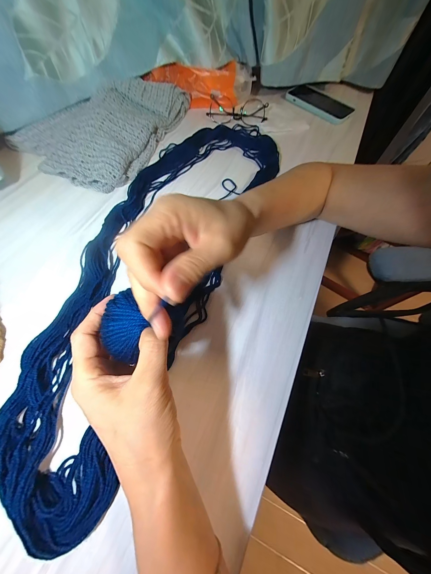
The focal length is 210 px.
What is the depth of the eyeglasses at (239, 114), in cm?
45.9
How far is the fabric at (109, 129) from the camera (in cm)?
40.0
